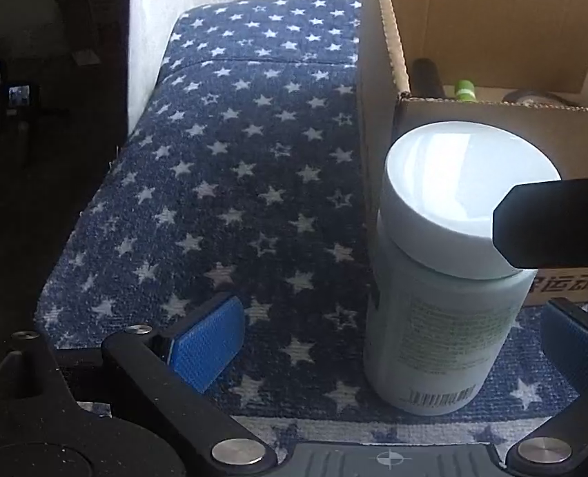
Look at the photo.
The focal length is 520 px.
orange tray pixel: Not in this picture.
white bottle (x, y): column 446, row 278
cardboard box (x, y): column 535, row 30
depth reading for the star-print tabletop located at column 252, row 167: 30.5 cm.
